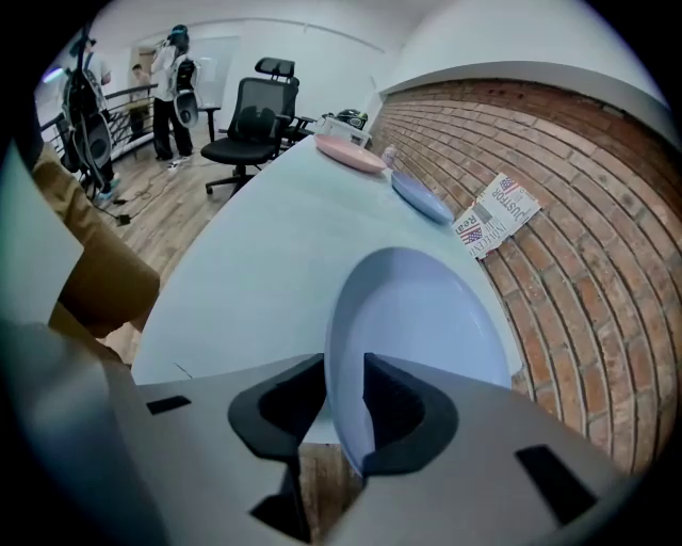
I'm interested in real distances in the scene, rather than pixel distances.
What's the spatial distance between the spot at (366, 160) and the spot at (226, 210)? Use a full sentence.
The 3D distance between the spot at (366, 160) and the spot at (226, 210) comes to 50.1 centimeters.

Would the spot at (457, 173) be more than 90 centimeters from the camera in this shot? Reply YES or NO.
NO

Which is more close to camera, the spot at (313, 130) or the spot at (205, 355)? Use a full sentence.
Measured from the camera, the closer of the spot at (313, 130) and the spot at (205, 355) is the spot at (205, 355).

Compared with the spot at (288, 235), is the spot at (229, 235) farther from the camera? Reply YES or NO.
NO

does the camera sit more than 30 centimeters from the spot at (226, 210)
Reply YES or NO.
NO

How far is the spot at (366, 160) from me, looking through this camera? Use a full sentence.
The depth at the spot at (366, 160) is 47.9 centimeters.

